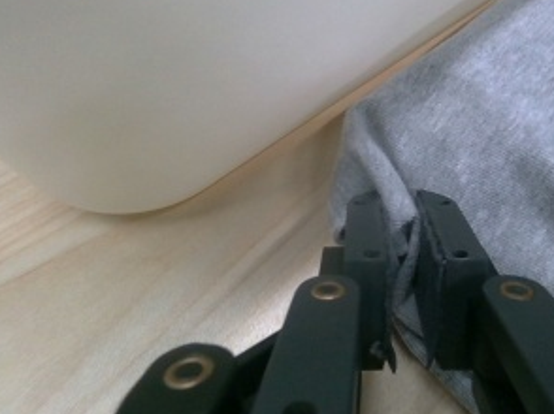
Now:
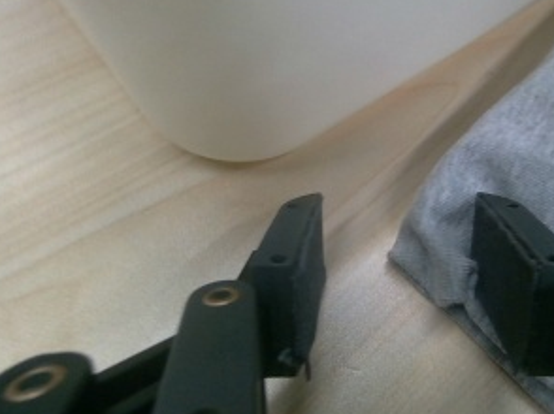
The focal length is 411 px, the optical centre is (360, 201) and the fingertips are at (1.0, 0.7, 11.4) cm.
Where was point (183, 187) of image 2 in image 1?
[71, 245]
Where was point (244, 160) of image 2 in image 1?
[139, 211]
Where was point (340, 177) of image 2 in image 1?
[247, 221]
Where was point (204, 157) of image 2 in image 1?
[93, 211]
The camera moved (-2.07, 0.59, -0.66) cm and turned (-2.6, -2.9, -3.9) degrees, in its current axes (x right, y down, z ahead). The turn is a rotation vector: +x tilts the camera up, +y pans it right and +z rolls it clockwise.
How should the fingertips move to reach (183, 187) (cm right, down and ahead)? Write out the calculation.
In image 1: (71, 245)
Lens distortion: small
With the camera's turn undone = (71, 245) rotated by (2.6, 2.9, 3.9) degrees = (100, 207)
Disparity in x = 100 - 183 = -83 px
Pixels from centre = 100 - 360 = -260 px
Depth = (focal length * move right - pixels from centre * move ahead) / disparity = (411 * (-2.07) - (-260) * (-0.66)) / (-83) = (-850.77 - 171.6) / (-83) = -1022.37 / (-83) = 12.3 cm
Right of the camera = (x - centre x) * depth / focal length = (183 - 360) * 12.3 / 411 = -5.3 cm
Down from the camera = (y - centre y) * depth / focal length = (187 - 201) * 12.3 / 411 = -0.4 cm
Offset = (right, down, depth) - fingertips = (-5.3, -0.4, 12.3) - (1.0, 0.7, 11.4) = (-6.3, -1.1, 0.9) cm
Between the fingers? no
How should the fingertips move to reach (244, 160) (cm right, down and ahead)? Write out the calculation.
In image 1: (139, 211)
Lens distortion: small
With the camera's turn undone = (139, 211) rotated by (2.6, 2.9, 3.9) degrees = (165, 178)
Disparity in x = 165 - 244 = -79 px
Pixels from centre = 165 - 360 = -195 px
Depth = (focal length * move right - pixels from centre * move ahead) / disparity = (411 * (-2.07) - (-195) * (-0.66)) / (-79) = (-850.77 - 128.7) / (-79) = -979.47 / (-79) = 12.4 cm
Right of the camera = (x - centre x) * depth / focal length = (244 - 360) * 12.4 / 411 = -3.5 cm
Down from the camera = (y - centre y) * depth / focal length = (160 - 201) * 12.4 / 411 = -1.2 cm
Offset = (right, down, depth) - fingertips = (-3.5, -1.2, 12.4) - (1.0, 0.7, 11.4) = (-4.5, -1.9, 1.0) cm
Between the fingers? no
